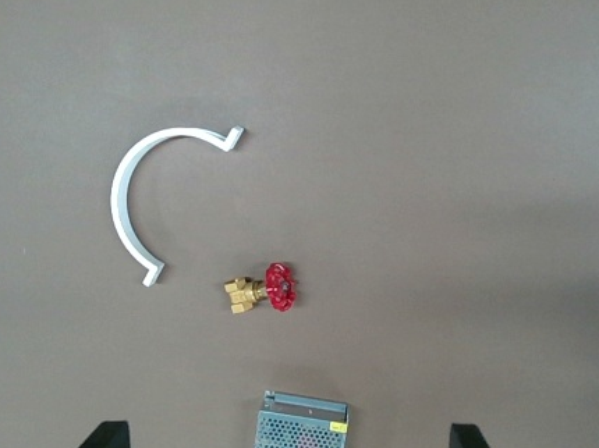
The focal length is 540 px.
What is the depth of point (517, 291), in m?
0.592
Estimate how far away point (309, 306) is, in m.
0.608
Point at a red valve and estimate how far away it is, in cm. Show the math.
Pixel: (280, 278)
Edge pixels: (280, 263), (280, 310)
Size in the image = 310 - 263 = 47 px
True size ≈ 5.0 cm
Depth = focal length * true size / size in the image = 540 * 5.0 / 47 = 57.4 cm
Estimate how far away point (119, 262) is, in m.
0.612
